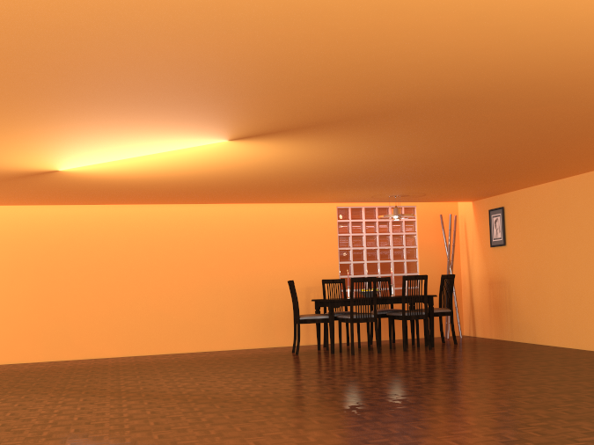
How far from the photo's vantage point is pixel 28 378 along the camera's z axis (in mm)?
7176

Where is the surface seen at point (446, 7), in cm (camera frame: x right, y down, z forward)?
(54, -77, 279)

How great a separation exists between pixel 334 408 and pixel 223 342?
4.90 meters

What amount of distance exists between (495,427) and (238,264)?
19.7ft

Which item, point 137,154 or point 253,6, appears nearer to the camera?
point 253,6

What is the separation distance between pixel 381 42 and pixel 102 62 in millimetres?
1185

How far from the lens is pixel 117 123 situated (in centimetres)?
461

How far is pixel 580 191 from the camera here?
294 inches

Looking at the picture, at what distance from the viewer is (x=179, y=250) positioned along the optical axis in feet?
30.7

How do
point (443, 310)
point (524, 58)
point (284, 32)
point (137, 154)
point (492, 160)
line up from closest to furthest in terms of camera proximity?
point (284, 32) < point (524, 58) < point (137, 154) < point (492, 160) < point (443, 310)

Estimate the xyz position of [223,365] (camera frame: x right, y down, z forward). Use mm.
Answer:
(-709, 1379, 7553)

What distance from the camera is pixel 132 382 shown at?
21.1 ft

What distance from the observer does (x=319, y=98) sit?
13.5 feet

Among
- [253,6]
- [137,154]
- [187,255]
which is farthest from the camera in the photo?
[187,255]

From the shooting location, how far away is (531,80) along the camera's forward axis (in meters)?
3.84

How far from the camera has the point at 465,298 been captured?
394 inches

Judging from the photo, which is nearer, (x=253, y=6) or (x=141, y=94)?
(x=253, y=6)

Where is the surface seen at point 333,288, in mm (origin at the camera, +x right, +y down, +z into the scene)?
(453, 820, 9728)

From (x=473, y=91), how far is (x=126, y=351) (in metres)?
6.23

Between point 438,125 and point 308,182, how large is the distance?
8.77ft

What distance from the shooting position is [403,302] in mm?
8208

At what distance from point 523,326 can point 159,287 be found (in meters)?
4.21

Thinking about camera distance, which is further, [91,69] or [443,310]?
[443,310]
